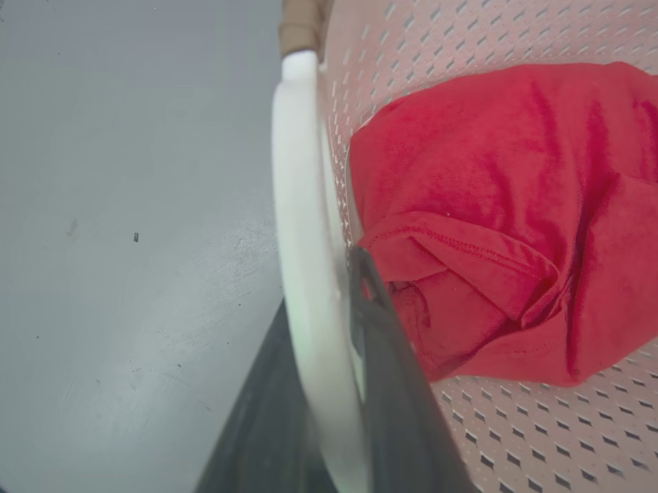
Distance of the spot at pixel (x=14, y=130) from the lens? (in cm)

39.9 cm

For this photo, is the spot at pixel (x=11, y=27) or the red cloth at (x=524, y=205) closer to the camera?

the red cloth at (x=524, y=205)

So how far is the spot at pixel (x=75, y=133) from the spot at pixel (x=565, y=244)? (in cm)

51.7 cm

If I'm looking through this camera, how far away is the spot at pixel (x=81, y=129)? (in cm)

40.3 cm

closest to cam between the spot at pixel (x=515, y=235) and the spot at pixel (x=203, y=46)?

the spot at pixel (x=515, y=235)

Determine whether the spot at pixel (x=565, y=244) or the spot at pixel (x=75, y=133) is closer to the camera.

the spot at pixel (x=565, y=244)

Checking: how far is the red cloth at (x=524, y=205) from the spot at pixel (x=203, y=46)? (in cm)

40.8 cm

